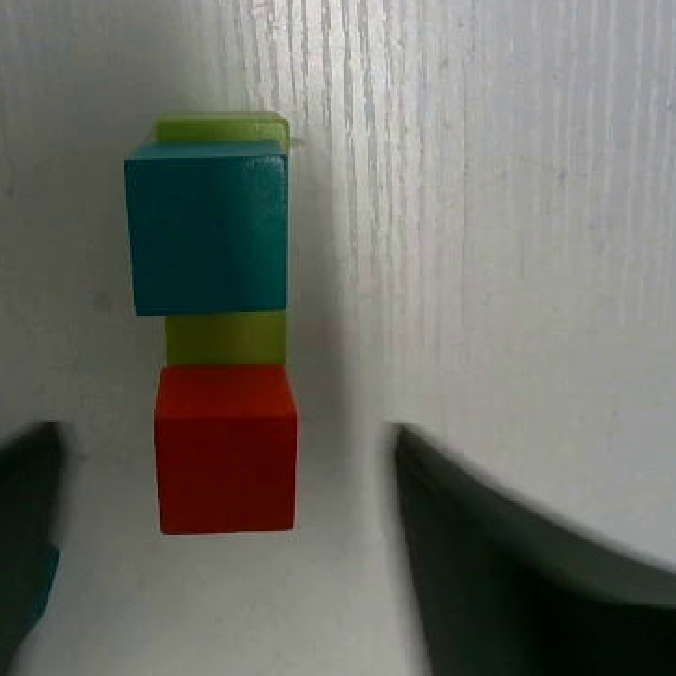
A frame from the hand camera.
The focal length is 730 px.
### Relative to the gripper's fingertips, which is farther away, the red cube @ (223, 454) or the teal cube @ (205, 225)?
The teal cube.

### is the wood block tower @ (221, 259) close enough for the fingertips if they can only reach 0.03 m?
No.

